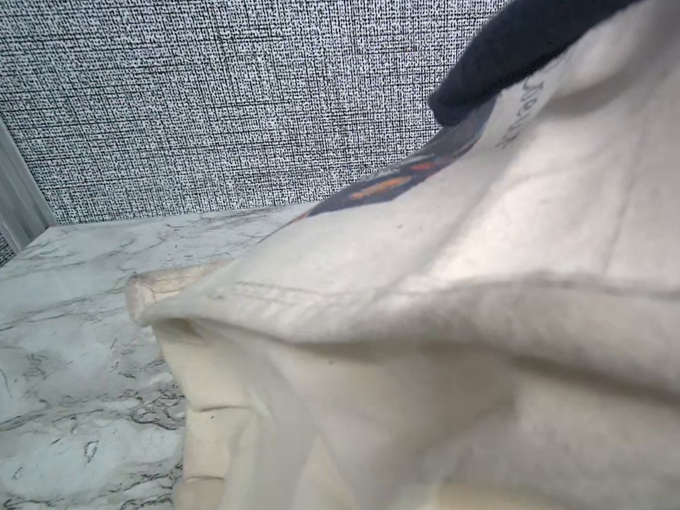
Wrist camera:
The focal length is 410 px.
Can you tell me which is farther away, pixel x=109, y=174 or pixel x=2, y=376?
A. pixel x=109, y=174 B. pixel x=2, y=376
A
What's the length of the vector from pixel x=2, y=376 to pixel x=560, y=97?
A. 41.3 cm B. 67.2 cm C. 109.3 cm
A
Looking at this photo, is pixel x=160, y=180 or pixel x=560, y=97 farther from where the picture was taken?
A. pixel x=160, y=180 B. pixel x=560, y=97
A
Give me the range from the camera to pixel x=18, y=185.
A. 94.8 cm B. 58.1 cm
B
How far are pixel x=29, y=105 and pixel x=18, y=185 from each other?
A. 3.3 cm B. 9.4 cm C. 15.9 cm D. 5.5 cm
B
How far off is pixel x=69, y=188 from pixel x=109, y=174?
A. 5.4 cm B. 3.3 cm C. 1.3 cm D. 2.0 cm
A
